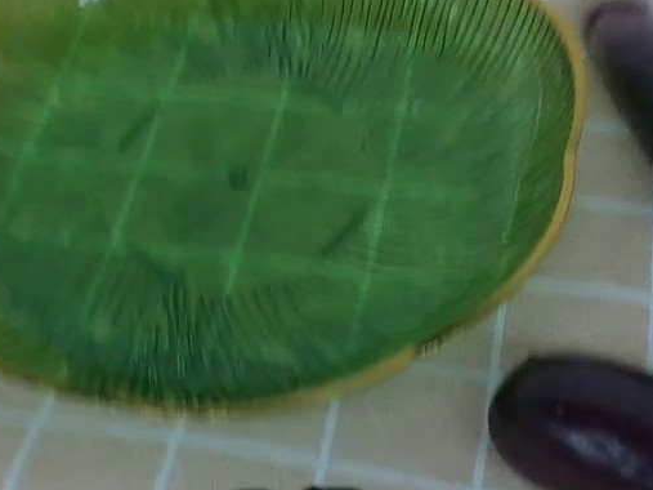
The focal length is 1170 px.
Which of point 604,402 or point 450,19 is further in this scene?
point 450,19

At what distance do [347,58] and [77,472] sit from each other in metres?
0.204

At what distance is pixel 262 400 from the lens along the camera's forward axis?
1.212ft

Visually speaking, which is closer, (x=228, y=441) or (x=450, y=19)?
(x=228, y=441)

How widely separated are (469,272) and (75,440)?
14.3 cm

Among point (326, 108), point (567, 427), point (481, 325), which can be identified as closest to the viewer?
point (567, 427)

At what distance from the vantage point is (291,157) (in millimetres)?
453

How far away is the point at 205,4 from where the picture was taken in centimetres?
48.8

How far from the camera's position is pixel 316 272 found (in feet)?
1.373

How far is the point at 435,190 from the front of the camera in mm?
434

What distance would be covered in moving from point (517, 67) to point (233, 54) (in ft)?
0.390

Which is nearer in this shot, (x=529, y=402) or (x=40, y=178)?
(x=529, y=402)

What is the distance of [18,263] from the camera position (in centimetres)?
42.8

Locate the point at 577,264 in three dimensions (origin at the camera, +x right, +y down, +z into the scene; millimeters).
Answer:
(86, 7, 410)

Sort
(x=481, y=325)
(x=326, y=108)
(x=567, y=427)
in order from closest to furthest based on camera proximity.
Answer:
1. (x=567, y=427)
2. (x=481, y=325)
3. (x=326, y=108)

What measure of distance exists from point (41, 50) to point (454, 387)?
8.80 inches

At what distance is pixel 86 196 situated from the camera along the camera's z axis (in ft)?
1.471

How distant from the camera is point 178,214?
440mm

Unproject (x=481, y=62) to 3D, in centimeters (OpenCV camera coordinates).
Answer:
(5.9, -7.0, 45.6)

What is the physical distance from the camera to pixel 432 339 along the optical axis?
373 mm

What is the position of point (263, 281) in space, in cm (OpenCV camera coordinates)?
(-2.3, 1.3, 41.8)

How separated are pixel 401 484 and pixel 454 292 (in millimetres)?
68

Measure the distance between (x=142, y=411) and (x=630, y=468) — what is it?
0.156m
